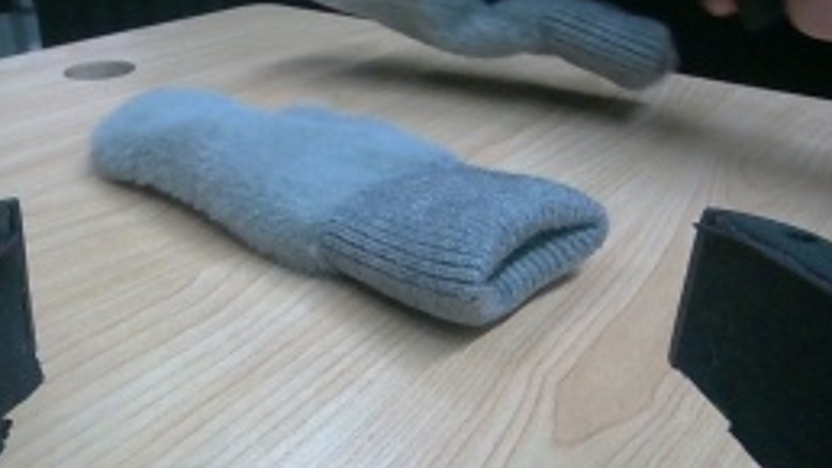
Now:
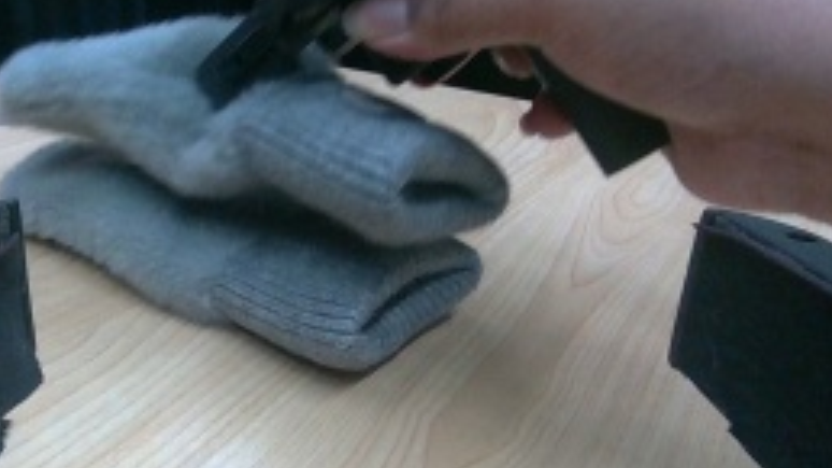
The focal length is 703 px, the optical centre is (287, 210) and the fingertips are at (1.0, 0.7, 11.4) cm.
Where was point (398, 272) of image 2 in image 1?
[524, 223]
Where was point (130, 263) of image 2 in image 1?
[232, 209]
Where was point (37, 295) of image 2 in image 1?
[136, 239]
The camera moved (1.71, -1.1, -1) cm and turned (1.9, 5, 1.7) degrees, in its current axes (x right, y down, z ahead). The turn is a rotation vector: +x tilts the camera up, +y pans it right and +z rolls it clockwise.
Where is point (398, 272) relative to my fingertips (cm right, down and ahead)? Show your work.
In image 1: (524, 223)
Lens distortion: small
Without the rotation = (524, 223) rotated by (-1.9, -5, -1.7) degrees = (458, 240)
Disparity in x = 458 - 398 = 60 px
Pixels from centre = 458 - 287 = 171 px
Depth = (focal length · move right - pixels from centre · move ahead) / disparity = (703 · 1.71 - 171 · (-1)) / 60 = (1202.13 - (-171)) / 60 = 1373.13 / 60 = 22.9 cm
Right of the camera = (x - centre x) · depth / focal length = (398 - 287) · 22.9 / 703 = 3.6 cm
Down from the camera = (y - centre y) · depth / focal length = (272 - 210) · 22.9 / 703 = 2.0 cm
From the fingertips = (right, down, depth) - fingertips = (3.6, 2.0, 22.9) - (1.0, 0.7, 11.4) = (2.6, 1.3, 11.5) cm
Would the fingertips close on that exact spot? no
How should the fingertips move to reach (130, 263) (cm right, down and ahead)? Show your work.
In image 1: (232, 209)
Lens distortion: small
Without the rotation = (232, 209) rotated by (-1.9, -5, -1.7) degrees = (170, 235)
Disparity in x = 170 - 130 = 40 px
Pixels from centre = 170 - 287 = -117 px
Depth = (focal length · move right - pixels from centre · move ahead) / disparity = (703 · 1.71 - (-117) · (-1)) / 40 = (1202.13 - 117) / 40 = 1085.13 / 40 = 27.1 cm
Right of the camera = (x - centre x) · depth / focal length = (130 - 287) · 27.1 / 703 = -6.1 cm
Down from the camera = (y - centre y) · depth / focal length = (263 - 210) · 27.1 / 703 = 2.0 cm
From the fingertips = (right, down, depth) - fingertips = (-6.1, 2.0, 27.1) - (1.0, 0.7, 11.4) = (-7.1, 1.3, 15.7) cm
Would the fingertips close on that exact spot? no
